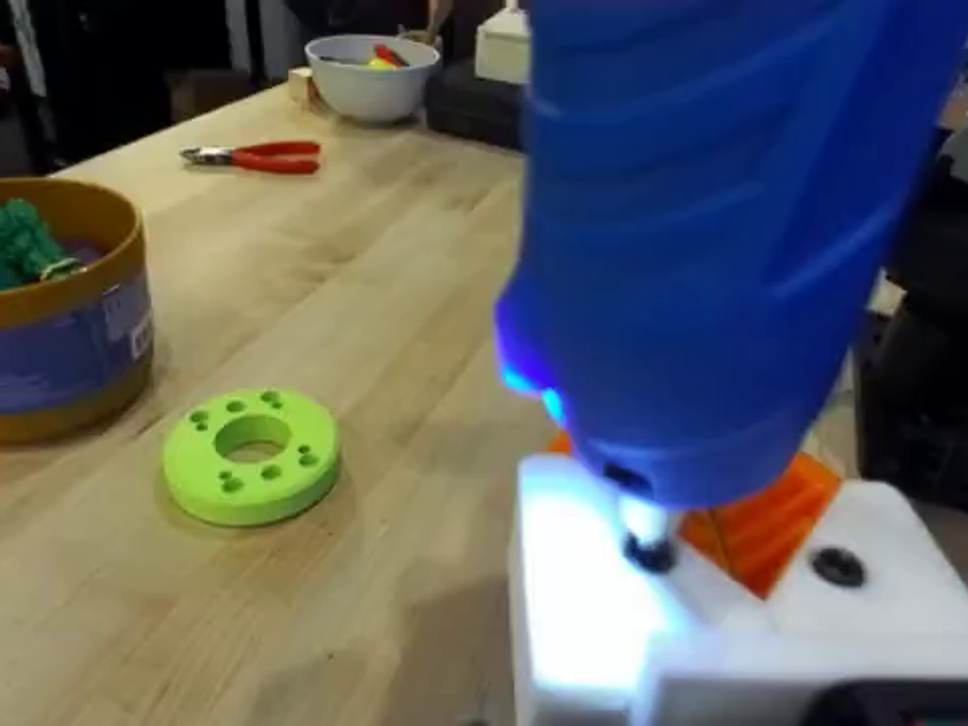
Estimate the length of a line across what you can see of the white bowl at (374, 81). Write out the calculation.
True size ≈ 12.6 cm
Edge pixels: (313, 78), (428, 78)
Size in the image = 428 - 313 = 115 px
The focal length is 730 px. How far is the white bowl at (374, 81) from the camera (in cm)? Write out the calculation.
Depth = focal length * true size / size in the image = 730 * 12.6 / 115 = 80.0 cm
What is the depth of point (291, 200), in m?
0.67
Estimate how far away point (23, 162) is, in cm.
281.8
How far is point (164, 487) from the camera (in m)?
0.38
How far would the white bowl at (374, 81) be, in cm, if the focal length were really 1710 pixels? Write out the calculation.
Depth = focal length * true size / size in the image = 1710 * 12.6 / 115 = 187.4 cm
